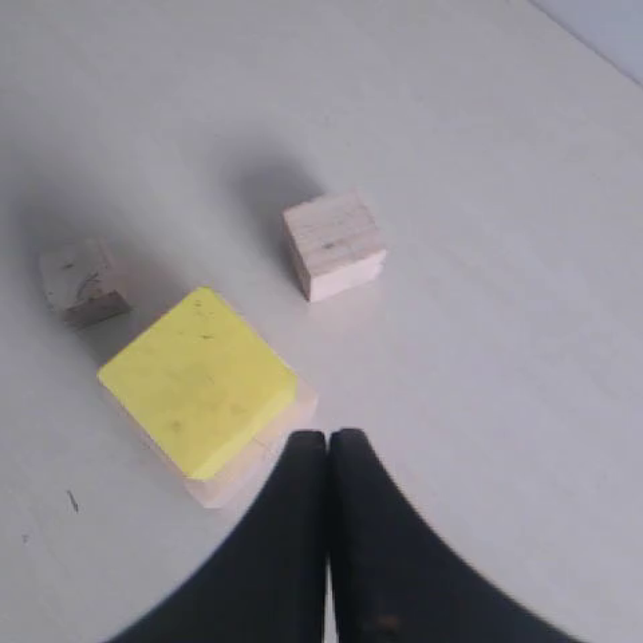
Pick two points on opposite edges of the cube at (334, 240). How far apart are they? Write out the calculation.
Physical size ≈ 6.2 cm
Edges: (319, 199), (351, 287)
Size in pixels = sqrt((351 - 319)^2 + (287 - 199)^2) = 94 px
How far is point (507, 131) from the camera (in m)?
0.48
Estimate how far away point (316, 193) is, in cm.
46.0
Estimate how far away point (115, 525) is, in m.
0.39
